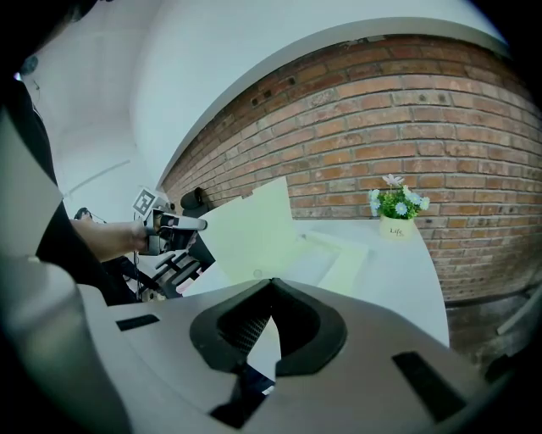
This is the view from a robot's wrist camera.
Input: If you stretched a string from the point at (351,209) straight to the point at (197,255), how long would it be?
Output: 1.350 m
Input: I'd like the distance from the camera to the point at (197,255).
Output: 1.157 m
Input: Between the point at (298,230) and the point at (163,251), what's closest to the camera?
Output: the point at (163,251)
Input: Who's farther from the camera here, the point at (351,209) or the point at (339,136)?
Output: the point at (351,209)
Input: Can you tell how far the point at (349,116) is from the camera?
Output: 0.347 m
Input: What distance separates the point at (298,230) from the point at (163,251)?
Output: 0.527 m
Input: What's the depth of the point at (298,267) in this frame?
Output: 0.409 m
